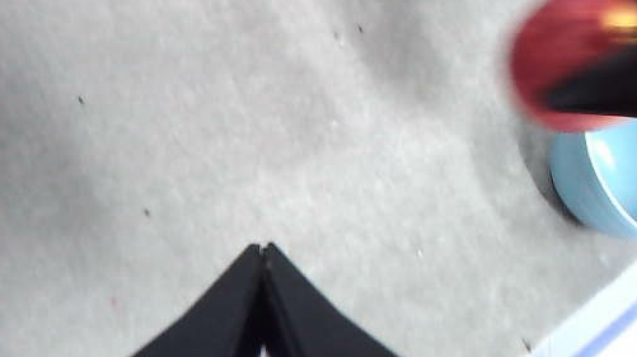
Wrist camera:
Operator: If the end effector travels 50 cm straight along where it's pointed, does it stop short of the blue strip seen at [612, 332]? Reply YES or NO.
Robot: NO
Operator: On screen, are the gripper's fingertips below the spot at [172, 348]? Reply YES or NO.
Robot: NO
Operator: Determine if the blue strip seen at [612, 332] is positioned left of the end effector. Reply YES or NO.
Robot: NO
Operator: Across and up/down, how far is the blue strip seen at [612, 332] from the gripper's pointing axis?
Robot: right by 26.2 cm, down by 21.3 cm
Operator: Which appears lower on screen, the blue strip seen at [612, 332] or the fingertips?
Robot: the blue strip seen at [612, 332]
